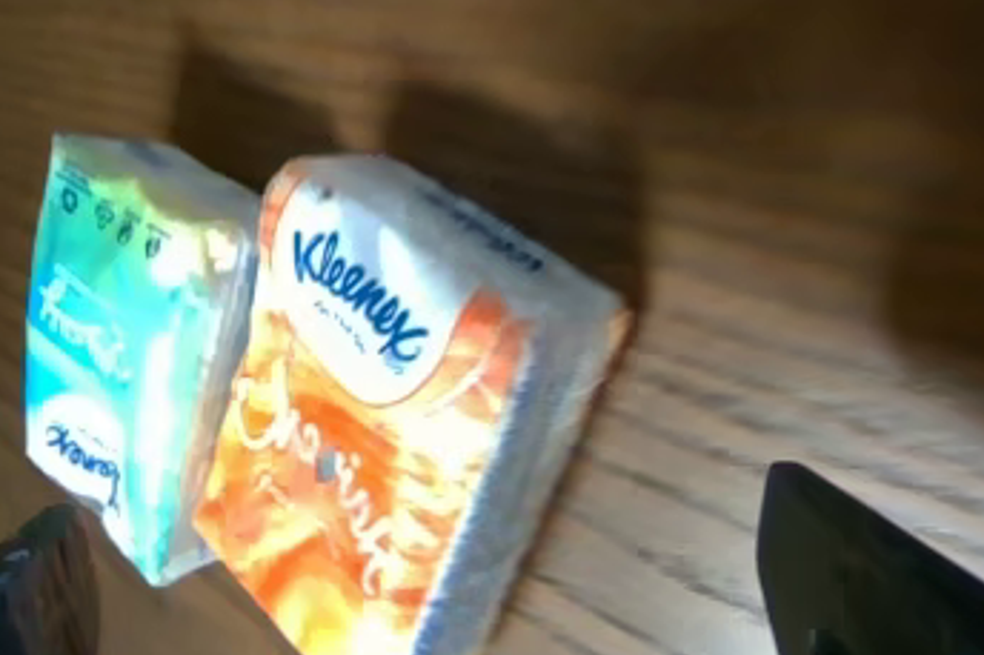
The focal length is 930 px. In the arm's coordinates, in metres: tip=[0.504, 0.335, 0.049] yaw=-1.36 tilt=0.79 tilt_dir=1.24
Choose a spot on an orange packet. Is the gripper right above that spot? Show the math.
Orange packet: at (439, 333)
Going straight down, the gripper lands at: (652, 447)
Gap right in the picture ≈ -0.016 m
Gap up in the picture ≈ 0.019 m
Picture right, in the arm's axes = (cos(yaw), sin(yaw)) = (cos(-1.36), sin(-1.36)) = (0.209, -0.978)
Picture up, in the arm's axes = (-sin(yaw), cos(yaw)) = (0.978, 0.209)
Move = gap right × picture right + gap up × picture up = -0.016 × (0.209, -0.978) + 0.019 × (0.978, 0.209) = (0.015, 0.020) m
Target = tip + move = (0.504, 0.335) + (0.015, 0.020) = (0.519, 0.355) m
Length of the move = √(0.015² + 0.020²) = 0.025 m
Lined up (within 0.02 m)? 0.025 ≥ 0.02, so no
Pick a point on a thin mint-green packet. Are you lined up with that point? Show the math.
Thin mint-green packet: at (144, 241)
Going straight down, the gripper lands at: (652, 447)
Gap right in the picture ≈ -0.079 m
Gap up in the picture ≈ 0.028 m
Picture right, in the arm's axes = (cos(yaw), sin(yaw)) = (cos(-1.36), sin(-1.36)) = (0.209, -0.978)
Picture up, in the arm's axes = (-sin(yaw), cos(yaw)) = (0.978, 0.209)
Move = gap right × picture right + gap up × picture up = -0.079 × (0.209, -0.978) + 0.028 × (0.978, 0.209) = (0.011, 0.083) m
Target = tip + move = (0.504, 0.335) + (0.011, 0.083) = (0.515, 0.418) m
Length of the move = √(0.011² + 0.083²) = 0.084 m
Lined up (within 0.02 m)? 0.084 ≥ 0.02, so no
